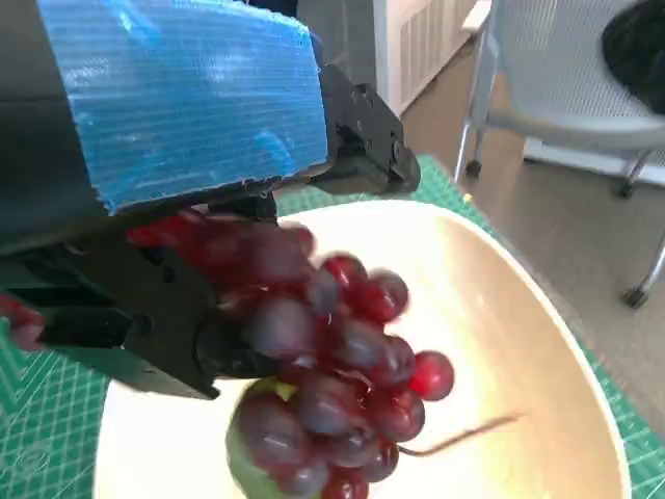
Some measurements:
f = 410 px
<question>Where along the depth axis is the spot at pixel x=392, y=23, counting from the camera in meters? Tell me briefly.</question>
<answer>Approximately 1.56 metres.</answer>
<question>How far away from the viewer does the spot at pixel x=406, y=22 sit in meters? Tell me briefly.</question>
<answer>Approximately 1.63 metres.</answer>
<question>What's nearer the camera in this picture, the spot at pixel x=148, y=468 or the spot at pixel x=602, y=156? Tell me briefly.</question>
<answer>The spot at pixel x=148, y=468, by the look of it.</answer>
